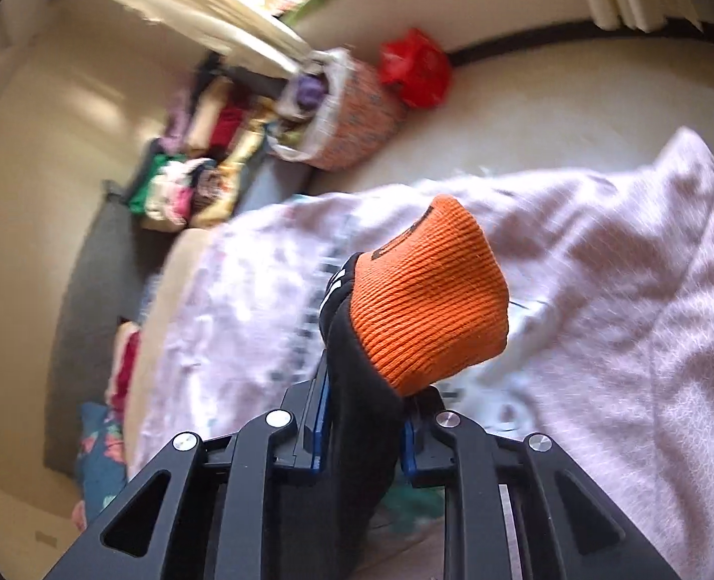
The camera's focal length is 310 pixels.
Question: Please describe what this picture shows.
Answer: A dark two-jawed gripper holds a black fabric item with a ribbed orange section above a pale pinkish-lilac cloth, with piles of folded fabric, a patterned bag and a red bag in the background.

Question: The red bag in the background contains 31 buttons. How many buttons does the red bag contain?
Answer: 31 buttons

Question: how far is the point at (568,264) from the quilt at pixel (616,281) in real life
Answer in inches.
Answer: around 1.0 in

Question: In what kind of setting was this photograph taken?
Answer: An indoor domestic room

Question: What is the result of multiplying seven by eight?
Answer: Fifty-six

